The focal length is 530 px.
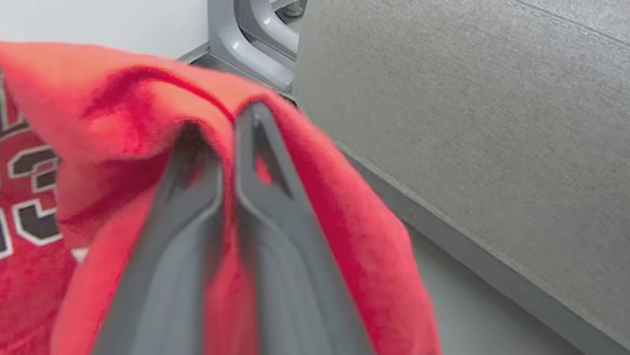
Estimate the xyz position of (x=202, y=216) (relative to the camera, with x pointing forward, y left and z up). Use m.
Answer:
(0.076, 0.016, -0.006)

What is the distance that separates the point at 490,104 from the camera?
0.426 meters

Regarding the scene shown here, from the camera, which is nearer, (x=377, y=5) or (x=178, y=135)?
(x=178, y=135)

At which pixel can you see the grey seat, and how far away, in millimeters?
(577, 86), 383 millimeters

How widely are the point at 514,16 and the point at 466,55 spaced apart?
4.4 cm

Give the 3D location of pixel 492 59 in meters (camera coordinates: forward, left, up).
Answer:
(0.411, -0.133, 0.090)

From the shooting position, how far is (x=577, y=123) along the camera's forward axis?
15.42 inches

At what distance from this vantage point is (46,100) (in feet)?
0.268

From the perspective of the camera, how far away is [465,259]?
563 millimetres

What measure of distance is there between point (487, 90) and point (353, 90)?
0.448 ft

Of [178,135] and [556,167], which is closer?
[178,135]

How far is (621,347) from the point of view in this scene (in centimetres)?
47.2

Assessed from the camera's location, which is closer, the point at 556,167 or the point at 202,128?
the point at 202,128

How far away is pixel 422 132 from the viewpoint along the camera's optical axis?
1.596ft

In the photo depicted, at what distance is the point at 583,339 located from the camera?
51.3cm

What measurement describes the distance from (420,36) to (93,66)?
1.277 feet

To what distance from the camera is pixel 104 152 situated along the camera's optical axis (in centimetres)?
8.4

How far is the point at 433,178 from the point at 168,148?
0.439 metres
